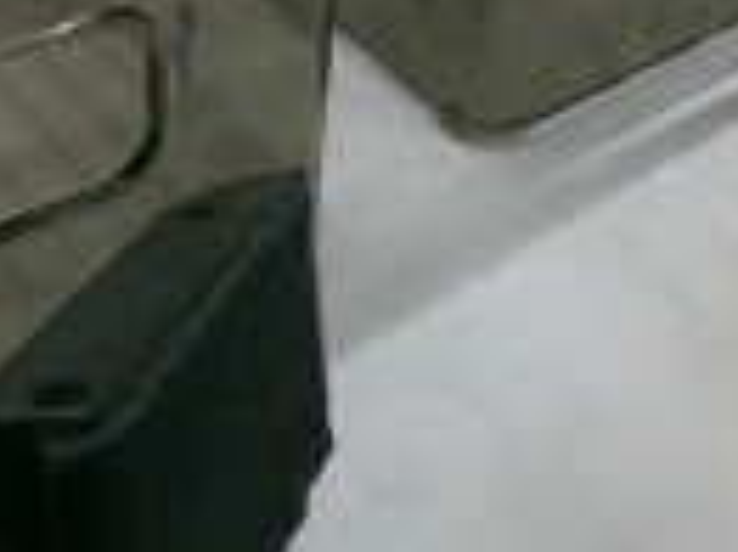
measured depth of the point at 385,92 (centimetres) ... 25.4
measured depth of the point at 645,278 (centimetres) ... 22.3
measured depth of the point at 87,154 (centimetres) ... 23.1
